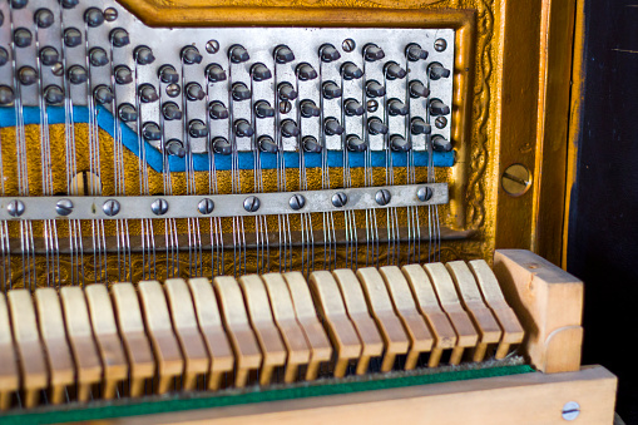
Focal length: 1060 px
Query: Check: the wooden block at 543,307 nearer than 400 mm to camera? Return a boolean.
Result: False
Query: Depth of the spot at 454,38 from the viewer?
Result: ~606 mm
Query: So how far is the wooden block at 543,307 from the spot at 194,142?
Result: ~205 mm
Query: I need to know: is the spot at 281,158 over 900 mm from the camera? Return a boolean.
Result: False
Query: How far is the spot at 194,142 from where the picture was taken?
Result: ~577 mm
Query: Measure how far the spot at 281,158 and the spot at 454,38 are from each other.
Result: ~121 mm
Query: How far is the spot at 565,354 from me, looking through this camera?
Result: ~543 mm
